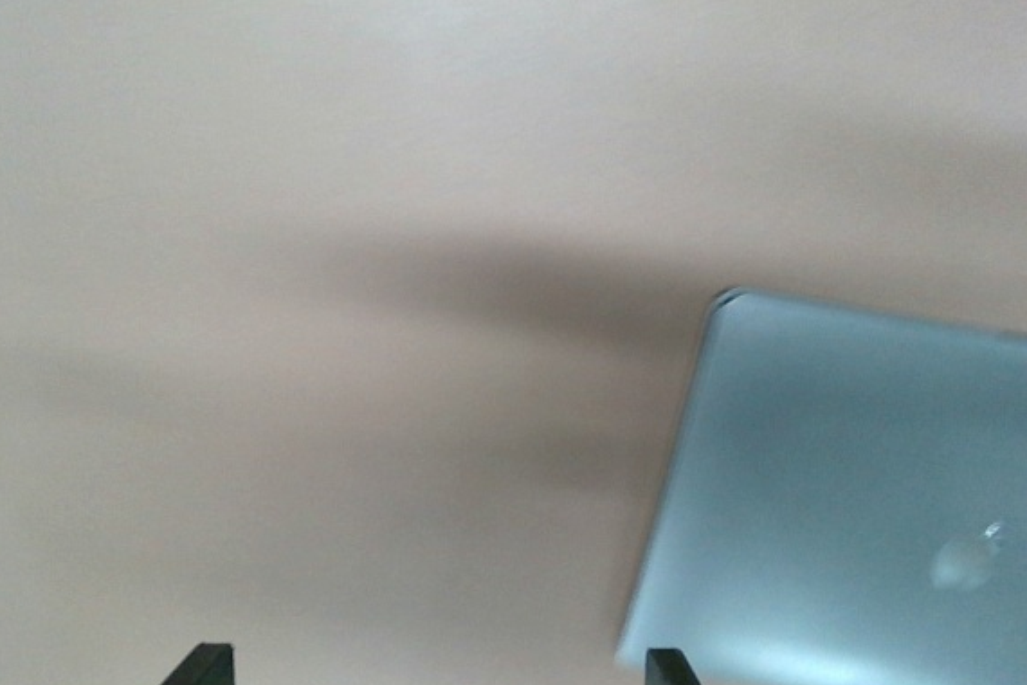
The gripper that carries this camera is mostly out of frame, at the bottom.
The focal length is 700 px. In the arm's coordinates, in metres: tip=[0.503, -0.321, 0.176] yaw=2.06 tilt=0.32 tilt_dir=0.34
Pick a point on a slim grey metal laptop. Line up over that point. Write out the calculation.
Slim grey metal laptop: pixel (854, 538)
Where the gripper would land: (483, 378)
Offset right in the picture ≈ 0.184 m
Offset up in the picture ≈ -0.081 m
Picture right, in the arm's axes = (cos(yaw), sin(yaw)) = (cos(2.06), sin(2.06)) = (-0.470, 0.883)
Picture up, in the arm's axes = (-sin(yaw), cos(yaw)) = (-0.883, -0.470)
Move = offset right × picture right + offset up × picture up = 0.184 × (-0.470, 0.883) + (-0.081) × (-0.883, -0.470) = (-0.015, 0.201) m
New position = tip + move = (0.503, -0.321) + (-0.015, 0.201) = (0.488, -0.120) m
Length of the move = √((-0.015)² + 0.201²) = 0.202 m
Lined up to begin with (within 0.02 m)? 0.202 ≥ 0.02, so no
